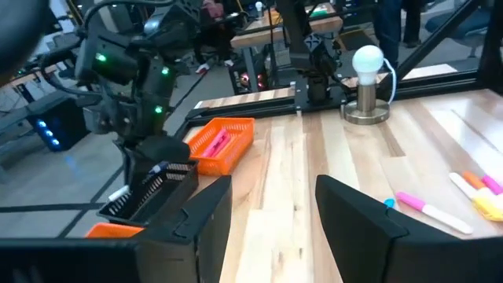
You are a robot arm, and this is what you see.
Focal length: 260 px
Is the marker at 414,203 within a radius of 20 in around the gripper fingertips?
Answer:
Yes
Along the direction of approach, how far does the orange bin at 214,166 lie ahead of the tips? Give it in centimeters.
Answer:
34.5 cm or so.
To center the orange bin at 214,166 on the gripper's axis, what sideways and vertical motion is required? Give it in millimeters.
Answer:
It's 86 mm to the left and 150 mm down in the gripper's frame.
